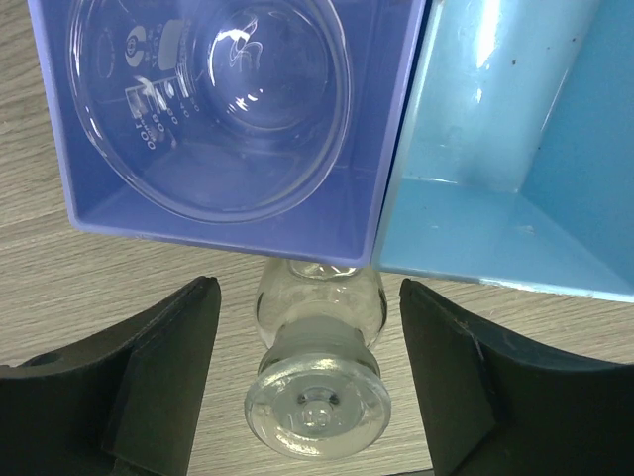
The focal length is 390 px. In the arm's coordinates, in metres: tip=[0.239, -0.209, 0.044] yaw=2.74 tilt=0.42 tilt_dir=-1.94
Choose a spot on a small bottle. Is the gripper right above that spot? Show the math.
Small bottle: pixel (318, 404)
Where the gripper would land: (309, 287)
Offset right in the image ≈ 0.004 m
Offset up in the image ≈ 0.003 m
Image right, in the arm's axes = (cos(yaw), sin(yaw)) = (cos(2.74), sin(2.74)) = (-0.920, 0.391)
Image up, in the arm's axes = (-sin(yaw), cos(yaw)) = (-0.391, -0.920)
Move = offset right * image right + offset up * image up = 0.004 * (-0.920, 0.391) + 0.003 * (-0.391, -0.920) = (-0.005, -0.001) m
Goal = tip + move = (0.239, -0.209) + (-0.005, -0.001) = (0.234, -0.210) m
Length of the move = sqrt((-0.005)^2 + (-0.001)^2) = 0.005 m
Lined up (within 0.02 m)? 0.005 < 0.02, so yes
